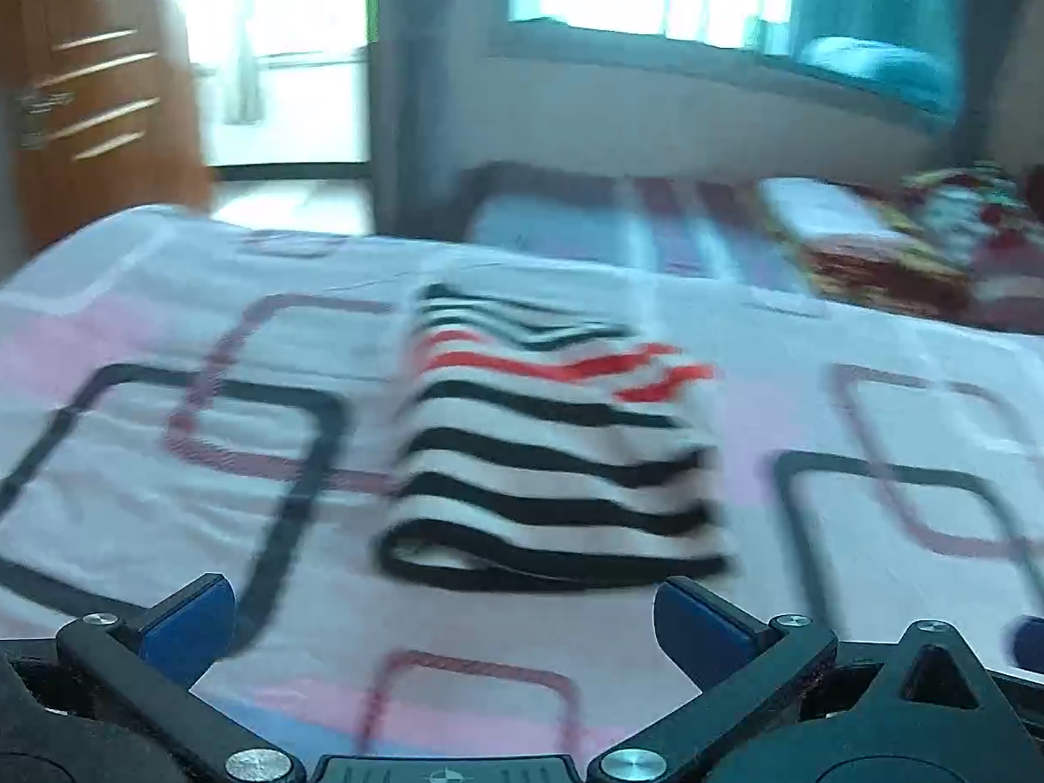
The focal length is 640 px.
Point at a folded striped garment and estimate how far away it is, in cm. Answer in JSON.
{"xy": [550, 469], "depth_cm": 36.7}
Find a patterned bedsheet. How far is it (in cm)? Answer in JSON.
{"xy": [104, 435], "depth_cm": 44.1}
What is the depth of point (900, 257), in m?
1.24
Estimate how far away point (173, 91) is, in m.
1.89
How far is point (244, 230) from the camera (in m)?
0.72
